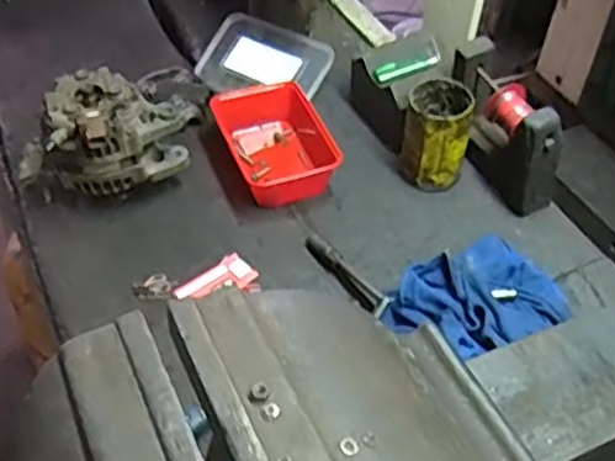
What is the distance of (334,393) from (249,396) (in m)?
0.048

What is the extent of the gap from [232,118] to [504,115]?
0.342 metres

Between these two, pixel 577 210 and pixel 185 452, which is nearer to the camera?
pixel 185 452

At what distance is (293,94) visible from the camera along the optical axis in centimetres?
99.6

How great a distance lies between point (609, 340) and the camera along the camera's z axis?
59.8cm

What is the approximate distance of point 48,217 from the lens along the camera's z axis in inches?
35.43

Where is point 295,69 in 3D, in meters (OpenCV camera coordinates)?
(-0.017, -0.222, 1.056)

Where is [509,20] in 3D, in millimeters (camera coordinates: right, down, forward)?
(698, -725, 2620)

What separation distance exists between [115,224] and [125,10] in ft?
1.414

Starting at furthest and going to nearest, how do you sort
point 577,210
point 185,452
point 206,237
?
point 577,210, point 206,237, point 185,452

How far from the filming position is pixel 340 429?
0.410 m

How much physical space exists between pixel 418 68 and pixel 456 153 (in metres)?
0.126

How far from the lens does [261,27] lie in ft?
3.534

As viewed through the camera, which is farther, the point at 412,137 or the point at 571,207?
the point at 571,207

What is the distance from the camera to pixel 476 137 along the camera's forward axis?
36.82 inches

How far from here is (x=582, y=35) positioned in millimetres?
1366

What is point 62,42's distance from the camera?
1139 millimetres

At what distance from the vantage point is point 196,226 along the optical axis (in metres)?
0.902

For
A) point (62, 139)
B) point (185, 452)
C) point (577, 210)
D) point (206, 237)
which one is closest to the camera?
point (185, 452)

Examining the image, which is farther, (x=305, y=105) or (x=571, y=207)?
(x=571, y=207)

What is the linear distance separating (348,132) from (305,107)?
2.55 inches

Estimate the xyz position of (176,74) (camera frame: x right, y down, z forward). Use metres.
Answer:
(-0.178, -0.212, 1.048)

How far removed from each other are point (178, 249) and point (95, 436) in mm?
499
